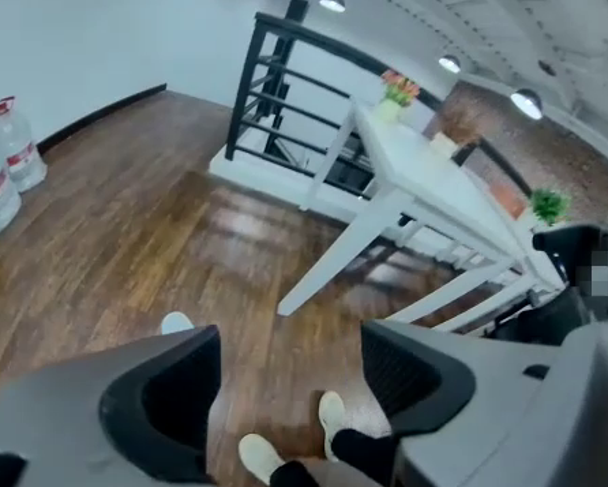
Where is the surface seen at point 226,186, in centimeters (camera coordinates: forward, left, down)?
(133.7, 53.7, -39.9)

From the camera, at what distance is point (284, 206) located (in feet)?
4.805

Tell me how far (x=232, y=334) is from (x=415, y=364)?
88.4cm

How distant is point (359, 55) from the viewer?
81.5cm

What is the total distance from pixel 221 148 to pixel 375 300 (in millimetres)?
1712

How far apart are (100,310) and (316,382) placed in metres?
0.959

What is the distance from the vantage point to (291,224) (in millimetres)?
1376

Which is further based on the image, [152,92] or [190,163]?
[152,92]

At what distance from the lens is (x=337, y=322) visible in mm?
1065

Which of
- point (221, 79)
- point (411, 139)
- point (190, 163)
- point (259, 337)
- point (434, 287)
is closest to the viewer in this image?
point (411, 139)

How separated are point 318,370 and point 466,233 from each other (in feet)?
2.617

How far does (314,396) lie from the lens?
0.788 meters

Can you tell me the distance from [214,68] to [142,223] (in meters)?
2.303

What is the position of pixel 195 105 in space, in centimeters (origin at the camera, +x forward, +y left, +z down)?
(194.7, 128.2, -164.7)

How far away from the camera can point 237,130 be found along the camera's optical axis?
3.820 ft

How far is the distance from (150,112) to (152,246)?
1.703 m

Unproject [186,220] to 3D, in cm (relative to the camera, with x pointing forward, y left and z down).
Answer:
(103.1, 65.5, -12.3)

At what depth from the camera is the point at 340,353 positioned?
95.8 cm

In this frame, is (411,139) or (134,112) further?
(134,112)

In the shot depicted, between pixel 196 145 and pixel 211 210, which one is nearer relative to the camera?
pixel 211 210

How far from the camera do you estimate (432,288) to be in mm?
1632

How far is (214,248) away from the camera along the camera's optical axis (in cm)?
101.5

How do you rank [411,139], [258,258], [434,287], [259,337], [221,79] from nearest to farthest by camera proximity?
[411,139] → [259,337] → [258,258] → [434,287] → [221,79]
